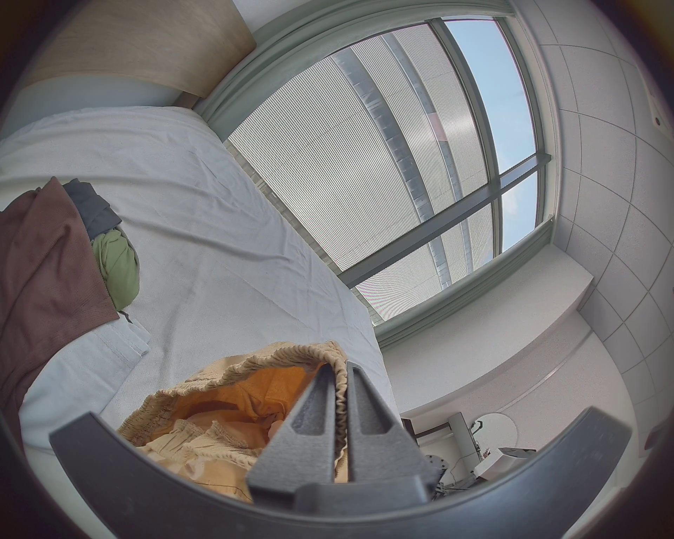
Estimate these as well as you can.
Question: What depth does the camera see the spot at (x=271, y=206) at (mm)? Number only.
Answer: 989

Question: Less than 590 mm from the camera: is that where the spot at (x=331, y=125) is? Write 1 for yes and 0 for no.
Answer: 0

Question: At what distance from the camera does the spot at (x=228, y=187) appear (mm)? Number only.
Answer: 648

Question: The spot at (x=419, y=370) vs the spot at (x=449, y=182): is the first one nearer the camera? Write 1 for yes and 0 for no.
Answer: 0

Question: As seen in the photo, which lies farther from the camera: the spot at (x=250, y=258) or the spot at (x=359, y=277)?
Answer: spot at (x=359, y=277)

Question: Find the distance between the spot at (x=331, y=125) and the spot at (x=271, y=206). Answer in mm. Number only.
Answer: 614

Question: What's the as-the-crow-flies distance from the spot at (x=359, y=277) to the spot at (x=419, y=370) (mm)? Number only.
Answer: 1275

